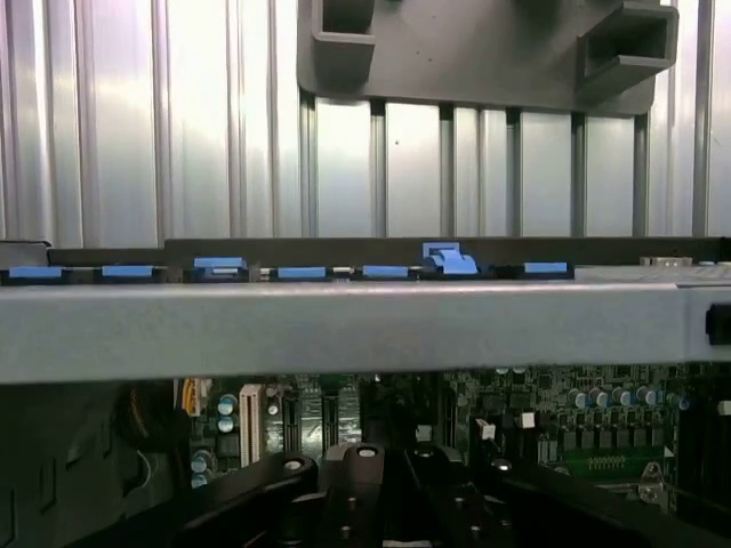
Can you tell how far the spot at (288, 361) is from the camera in inches?
about 3.4 in

What is the depth value of the spot at (589, 505) in inches?
about 3.3 in

How far into the scene is the spot at (184, 521), counting from the camera in inches?
about 3.1 in

Looking at this photo, what's the depth of the spot at (351, 325) in inches?
about 3.4 in

